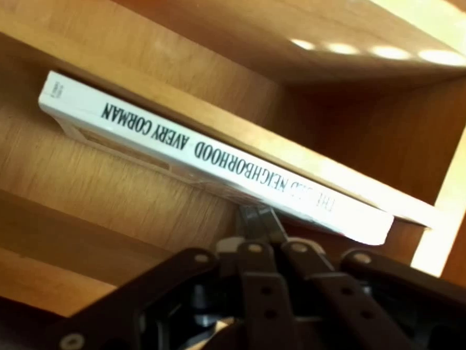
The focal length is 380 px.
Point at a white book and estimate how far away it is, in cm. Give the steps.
Position in the image: (102, 121)
Opposite edges: (40, 94), (384, 240)
Size in the image = √((384 - 40)² + (240 - 94)²) = 374 px
Actual size ≈ 17.8 cm
Depth = focal length × actual size / size in the image = 380 × 17.8 / 374 = 18.1 cm
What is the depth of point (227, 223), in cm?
31.5
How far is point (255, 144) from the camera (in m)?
0.168
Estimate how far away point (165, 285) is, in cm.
10.5
